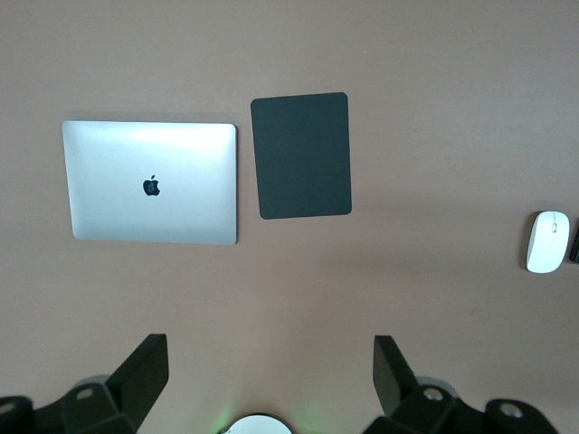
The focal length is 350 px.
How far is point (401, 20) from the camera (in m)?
0.564
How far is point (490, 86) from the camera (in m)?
0.579
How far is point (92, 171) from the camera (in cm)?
61.9
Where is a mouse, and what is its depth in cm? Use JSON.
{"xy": [548, 240], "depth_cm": 60.3}
